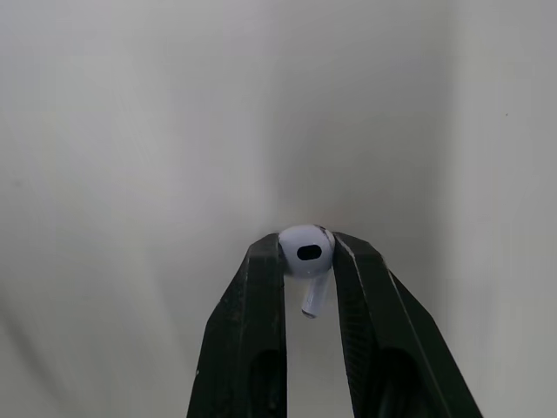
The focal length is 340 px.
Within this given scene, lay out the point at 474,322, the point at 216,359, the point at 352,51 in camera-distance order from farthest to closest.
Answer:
the point at 474,322
the point at 352,51
the point at 216,359

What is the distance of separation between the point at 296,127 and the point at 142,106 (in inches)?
1.61

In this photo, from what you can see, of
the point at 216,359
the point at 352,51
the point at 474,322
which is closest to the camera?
the point at 216,359

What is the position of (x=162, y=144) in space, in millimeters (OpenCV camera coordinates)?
(-32, -18, 92)

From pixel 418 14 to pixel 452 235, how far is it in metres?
0.064

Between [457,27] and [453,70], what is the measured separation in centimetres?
1.0

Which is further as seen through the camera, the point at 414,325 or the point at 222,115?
the point at 222,115

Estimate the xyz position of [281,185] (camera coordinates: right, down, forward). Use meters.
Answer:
(0.000, -0.007, 0.097)

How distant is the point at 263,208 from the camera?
0.325 ft

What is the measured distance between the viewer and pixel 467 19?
84mm

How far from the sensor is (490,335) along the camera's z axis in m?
0.122

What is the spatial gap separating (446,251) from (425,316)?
1.93 inches

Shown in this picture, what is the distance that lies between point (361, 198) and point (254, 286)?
0.045 metres

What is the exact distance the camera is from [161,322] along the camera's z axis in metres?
0.114

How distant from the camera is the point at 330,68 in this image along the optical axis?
0.087 meters

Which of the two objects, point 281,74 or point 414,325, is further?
point 281,74

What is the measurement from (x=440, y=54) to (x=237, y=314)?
0.082 metres

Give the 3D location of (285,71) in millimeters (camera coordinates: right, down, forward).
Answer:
(1, -35, 86)

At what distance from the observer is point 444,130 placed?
94mm

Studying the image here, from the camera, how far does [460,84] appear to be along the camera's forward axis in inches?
3.53

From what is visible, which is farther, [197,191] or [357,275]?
[197,191]

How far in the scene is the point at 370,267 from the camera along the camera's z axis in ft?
0.246

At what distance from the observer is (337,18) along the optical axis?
82 mm
